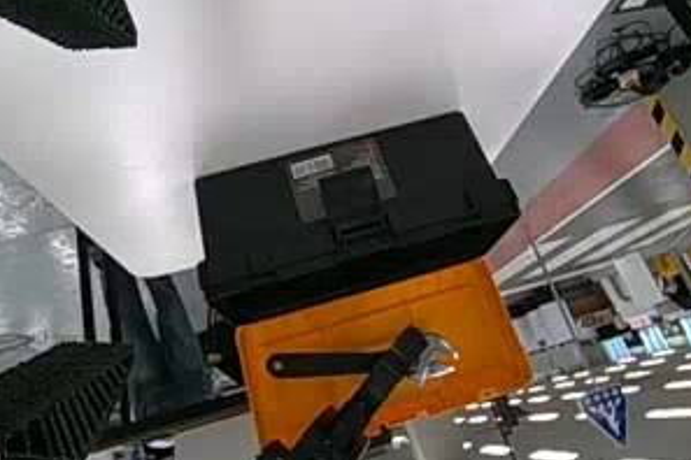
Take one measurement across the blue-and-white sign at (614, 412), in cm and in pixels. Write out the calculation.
Physical size ≈ 38.3 cm
Endpoints: (593, 391), (627, 425)
Apparent size = √((627 − 593)² + (425 − 391)²) = 48 px
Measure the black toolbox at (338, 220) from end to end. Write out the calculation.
Physical size ≈ 32.8 cm
Endpoints: (205, 255), (498, 179)
Apparent size = √((498 − 205)² + (255 − 179)²) = 303 px
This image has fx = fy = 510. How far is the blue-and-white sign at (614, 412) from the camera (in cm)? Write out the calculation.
Distance from the camera = focal length × physical size / apparent size = 510 × 38.3 / 48 = 406.9 cm
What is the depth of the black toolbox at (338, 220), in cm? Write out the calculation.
Distance from the camera = focal length × physical size / apparent size = 510 × 32.8 / 303 = 55.2 cm
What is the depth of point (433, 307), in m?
0.72
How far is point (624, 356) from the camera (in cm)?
710.3
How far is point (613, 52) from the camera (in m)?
2.15
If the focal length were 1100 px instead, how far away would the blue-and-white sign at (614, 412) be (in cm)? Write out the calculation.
Distance from the camera = focal length × physical size / apparent size = 1100 × 38.3 / 48 = 877.7 cm
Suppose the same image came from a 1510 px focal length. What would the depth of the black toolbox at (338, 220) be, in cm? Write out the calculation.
Distance from the camera = focal length × physical size / apparent size = 1510 × 32.8 / 303 = 163.5 cm
